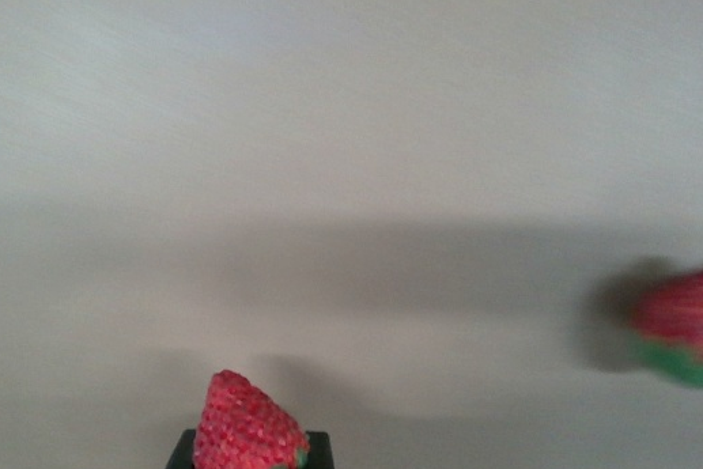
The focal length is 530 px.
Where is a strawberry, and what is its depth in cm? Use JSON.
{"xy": [245, 452], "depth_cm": 13.1}
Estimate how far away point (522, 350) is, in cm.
18.0
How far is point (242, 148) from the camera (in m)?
0.169
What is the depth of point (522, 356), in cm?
18.0
